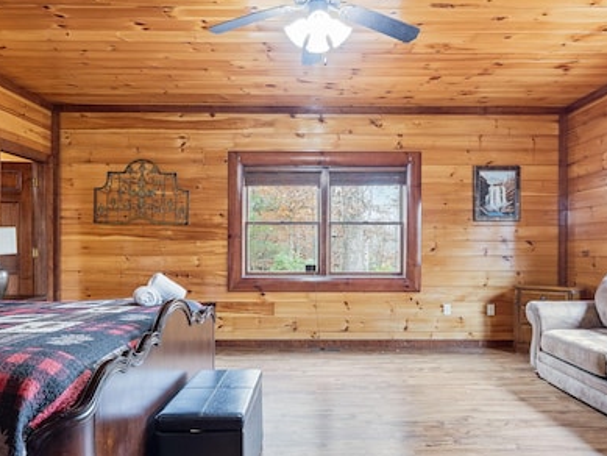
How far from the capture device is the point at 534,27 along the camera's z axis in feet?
10.7

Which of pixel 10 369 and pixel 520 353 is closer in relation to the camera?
pixel 10 369

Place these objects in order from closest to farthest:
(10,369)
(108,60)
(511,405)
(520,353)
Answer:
1. (10,369)
2. (511,405)
3. (108,60)
4. (520,353)

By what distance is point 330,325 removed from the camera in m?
4.98

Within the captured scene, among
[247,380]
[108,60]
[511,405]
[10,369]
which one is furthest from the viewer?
[108,60]

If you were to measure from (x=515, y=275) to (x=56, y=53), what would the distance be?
472 centimetres

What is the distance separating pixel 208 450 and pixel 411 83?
3.58 m

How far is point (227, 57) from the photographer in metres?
3.83

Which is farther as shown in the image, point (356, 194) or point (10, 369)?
point (356, 194)

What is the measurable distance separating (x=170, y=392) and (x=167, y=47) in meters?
2.57

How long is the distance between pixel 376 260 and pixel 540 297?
1663mm

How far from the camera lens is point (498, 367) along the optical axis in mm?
4202

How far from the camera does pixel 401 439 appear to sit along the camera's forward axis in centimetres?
265

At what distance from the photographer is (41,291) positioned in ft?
16.0

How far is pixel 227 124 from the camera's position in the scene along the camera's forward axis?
5.09m

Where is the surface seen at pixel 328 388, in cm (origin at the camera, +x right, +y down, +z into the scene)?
(20, 124, 360)

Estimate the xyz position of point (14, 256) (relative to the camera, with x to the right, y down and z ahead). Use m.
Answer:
(-3.24, 0.34, 5.41)

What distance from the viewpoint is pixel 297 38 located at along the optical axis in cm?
271

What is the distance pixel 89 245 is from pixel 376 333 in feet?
10.4

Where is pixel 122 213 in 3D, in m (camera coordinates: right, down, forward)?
(-1.90, -0.15, 5.07)

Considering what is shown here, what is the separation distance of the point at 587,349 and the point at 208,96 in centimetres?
391

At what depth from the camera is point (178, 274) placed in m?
5.03
